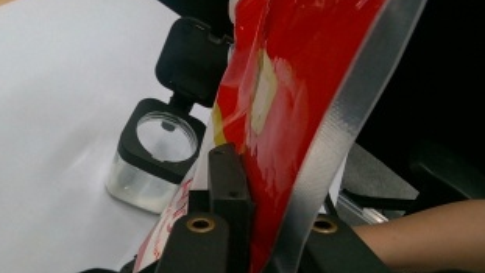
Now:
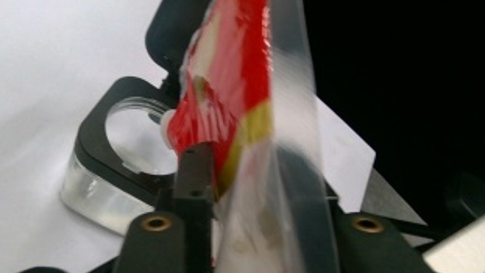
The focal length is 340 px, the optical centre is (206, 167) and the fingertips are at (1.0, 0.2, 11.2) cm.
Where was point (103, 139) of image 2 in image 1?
[137, 141]
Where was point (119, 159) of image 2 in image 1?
[149, 154]
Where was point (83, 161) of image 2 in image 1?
[125, 158]
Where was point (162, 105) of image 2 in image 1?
[173, 115]
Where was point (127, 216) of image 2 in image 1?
[159, 197]
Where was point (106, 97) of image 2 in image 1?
[135, 113]
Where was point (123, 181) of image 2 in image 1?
[155, 169]
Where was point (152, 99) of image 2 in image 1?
[165, 112]
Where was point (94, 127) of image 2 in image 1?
[130, 133]
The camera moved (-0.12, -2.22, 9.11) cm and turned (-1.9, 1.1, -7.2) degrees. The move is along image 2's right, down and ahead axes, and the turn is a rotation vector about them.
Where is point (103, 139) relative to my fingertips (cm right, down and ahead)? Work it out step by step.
In image 1: (137, 141)
Lens distortion: small
Without the rotation = (137, 141) rotated by (1.9, -1.1, 7.2) degrees = (134, 121)
Disparity in x = 134 - 103 = 31 px
Pixels from centre = 134 - 206 = -72 px
Depth = (focal length · move right - pixels from centre · move ahead) / disparity = (340 · (-0.12) - (-72) · 9.11) / 31 = (-40.8 - (-655.92)) / 31 = 615.12 / 31 = 19.8 cm
Right of the camera = (x - centre x) · depth / focal length = (103 - 206) · 19.8 / 340 = -6.0 cm
Down from the camera = (y - centre y) · depth / focal length = (139 - 167) · 19.8 / 340 = -1.6 cm
Offset = (right, down, depth) - fingertips = (-6.0, -1.6, 19.8) - (1.0, 0.2, 11.2) = (-7.0, -1.8, 8.6) cm
Would the fingertips close on that exact spot? no
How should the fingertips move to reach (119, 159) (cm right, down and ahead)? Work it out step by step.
In image 1: (149, 154)
Lens distortion: small
Without the rotation = (149, 154) rotated by (1.9, -1.1, 7.2) degrees = (145, 135)
Disparity in x = 145 - 119 = 26 px
Pixels from centre = 145 - 206 = -61 px
Depth = (focal length · move right - pixels from centre · move ahead) / disparity = (340 · (-0.12) - (-61) · 9.11) / 26 = (-40.8 - (-555.71)) / 26 = 514.91 / 26 = 19.8 cm
Right of the camera = (x - centre x) · depth / focal length = (119 - 206) · 19.8 / 340 = -5.1 cm
Down from the camera = (y - centre y) · depth / focal length = (159 - 167) · 19.8 / 340 = -0.5 cm
Offset = (right, down, depth) - fingertips = (-5.1, -0.5, 19.8) - (1.0, 0.2, 11.2) = (-6.1, -0.7, 8.6) cm
Would the fingertips close on that exact spot? no
